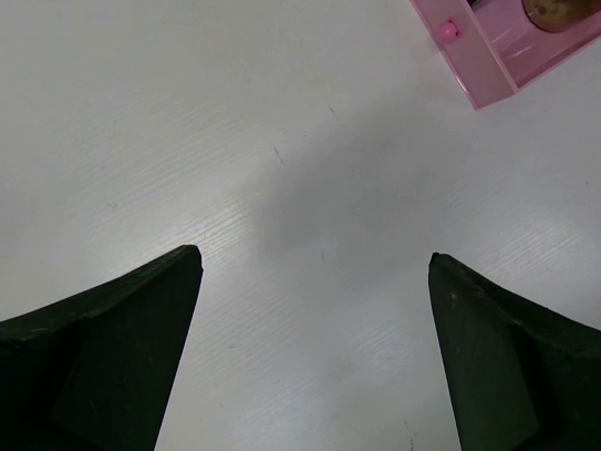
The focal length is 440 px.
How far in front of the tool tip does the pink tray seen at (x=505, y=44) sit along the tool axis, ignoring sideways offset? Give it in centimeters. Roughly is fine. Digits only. 31
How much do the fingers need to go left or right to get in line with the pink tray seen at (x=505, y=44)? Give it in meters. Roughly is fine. 0.17 right
